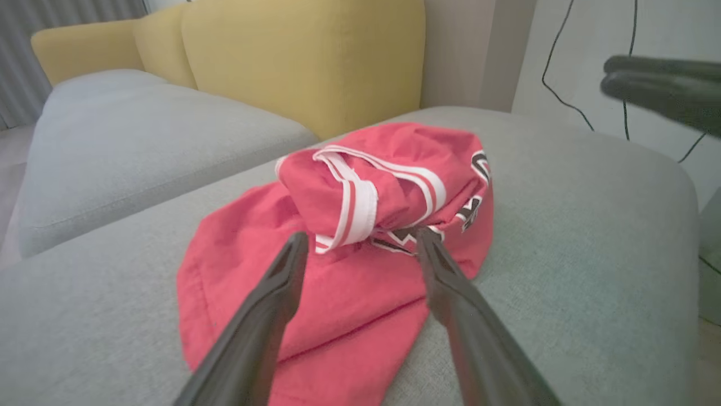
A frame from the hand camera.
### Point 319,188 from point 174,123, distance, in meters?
Estimated: 0.597 m.

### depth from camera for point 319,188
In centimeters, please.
19.0 cm.

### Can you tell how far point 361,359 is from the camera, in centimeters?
Estimated at 15.0 cm.

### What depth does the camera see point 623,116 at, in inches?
Point 623,116 sits about 26.1 in away.

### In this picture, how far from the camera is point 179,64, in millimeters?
It's roughly 1337 mm from the lens.

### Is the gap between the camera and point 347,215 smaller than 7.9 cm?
No

